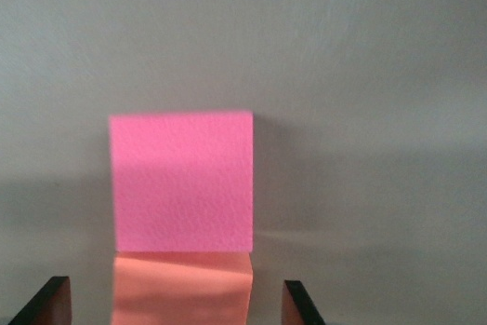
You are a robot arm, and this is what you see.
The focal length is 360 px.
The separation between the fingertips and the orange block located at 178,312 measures 1 cm.
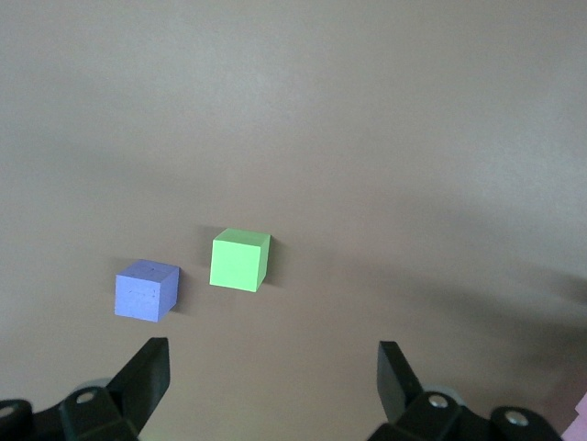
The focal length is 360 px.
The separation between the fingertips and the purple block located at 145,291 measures 36 cm.
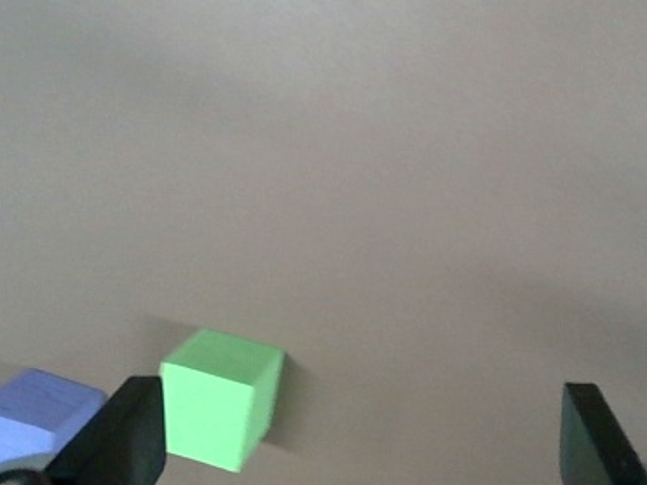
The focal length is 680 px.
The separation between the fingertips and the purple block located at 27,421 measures 39 cm.
